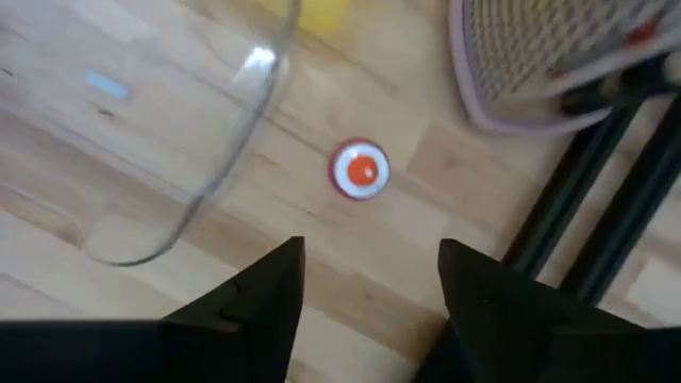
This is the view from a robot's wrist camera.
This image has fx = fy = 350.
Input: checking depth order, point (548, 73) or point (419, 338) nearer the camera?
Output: point (548, 73)
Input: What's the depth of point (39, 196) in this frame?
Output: 25.7 cm
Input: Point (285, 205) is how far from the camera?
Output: 26.8 cm
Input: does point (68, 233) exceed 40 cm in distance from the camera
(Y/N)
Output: N
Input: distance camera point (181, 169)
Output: 26.1 cm
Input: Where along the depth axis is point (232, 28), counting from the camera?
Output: 25.4 cm
